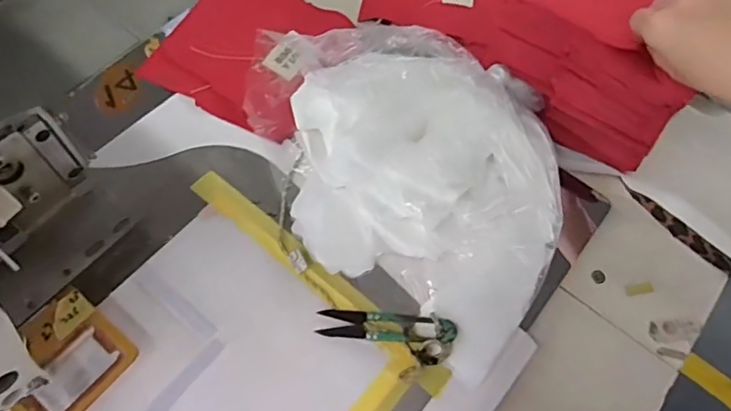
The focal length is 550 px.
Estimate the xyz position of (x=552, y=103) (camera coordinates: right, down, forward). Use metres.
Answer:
(0.174, -0.095, 0.512)

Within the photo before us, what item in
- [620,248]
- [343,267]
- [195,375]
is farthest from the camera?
[620,248]

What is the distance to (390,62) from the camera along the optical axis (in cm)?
47.5

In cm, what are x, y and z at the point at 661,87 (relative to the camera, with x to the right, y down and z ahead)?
(23.7, -9.5, 44.0)

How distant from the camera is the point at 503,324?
43.2cm

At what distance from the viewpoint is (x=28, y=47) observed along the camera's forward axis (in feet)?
1.822

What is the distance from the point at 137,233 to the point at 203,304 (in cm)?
8.8

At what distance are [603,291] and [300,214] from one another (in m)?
0.269

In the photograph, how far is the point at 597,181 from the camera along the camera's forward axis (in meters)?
0.506

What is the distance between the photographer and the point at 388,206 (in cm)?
45.0

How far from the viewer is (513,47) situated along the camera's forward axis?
510 millimetres

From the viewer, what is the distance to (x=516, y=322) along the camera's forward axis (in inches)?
17.02

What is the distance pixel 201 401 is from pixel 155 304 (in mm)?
86

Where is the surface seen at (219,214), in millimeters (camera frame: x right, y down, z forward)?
(-124, 7, 464)

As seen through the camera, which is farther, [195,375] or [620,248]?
[620,248]

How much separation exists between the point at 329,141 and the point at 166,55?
197 mm

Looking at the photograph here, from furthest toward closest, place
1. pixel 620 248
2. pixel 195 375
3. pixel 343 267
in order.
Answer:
pixel 620 248
pixel 343 267
pixel 195 375

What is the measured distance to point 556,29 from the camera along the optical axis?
47.2 cm

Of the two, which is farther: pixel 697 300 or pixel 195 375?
pixel 697 300

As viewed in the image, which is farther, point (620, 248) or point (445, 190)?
point (620, 248)

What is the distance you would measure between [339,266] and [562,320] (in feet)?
0.638

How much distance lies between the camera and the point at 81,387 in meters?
0.398

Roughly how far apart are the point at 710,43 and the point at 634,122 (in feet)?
0.367
